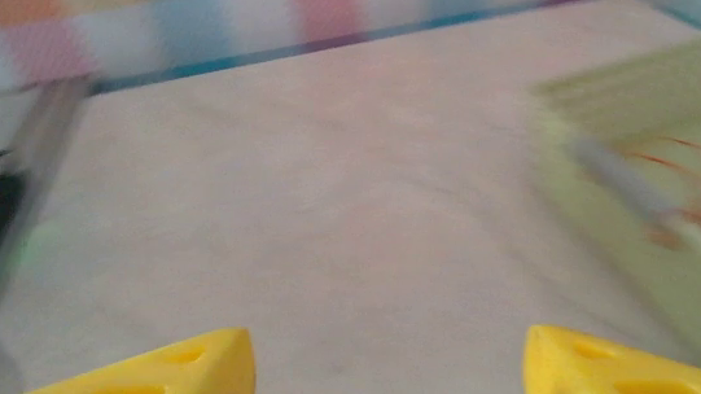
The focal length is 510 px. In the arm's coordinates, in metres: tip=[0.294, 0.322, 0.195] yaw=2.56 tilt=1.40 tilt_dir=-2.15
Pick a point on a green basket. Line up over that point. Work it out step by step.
Green basket: pixel (673, 97)
Going straight down, the gripper lands: below the picture
Gap right in the picture ≈ 0.226 m
Gap up in the picture ≈ 0.305 m
Picture right, in the arm's axes = (cos(yaw), sin(yaw)) = (cos(2.56), sin(2.56)) = (-0.836, 0.549)
Picture up, in the arm's axes = (-sin(yaw), cos(yaw)) = (-0.549, -0.836)
Move = gap right · picture right + gap up · picture up = 0.226 · (-0.836, 0.549) + 0.305 · (-0.549, -0.836) = (-0.356, -0.131) m
Target = tip + move = (0.294, 0.322) + (-0.356, -0.131) = (-0.062, 0.191) m
Distance to move = √((-0.356)² + (-0.131)²) = 0.379 m
Lined up before moving (within 0.02 m)? 0.379 ≥ 0.02, so no
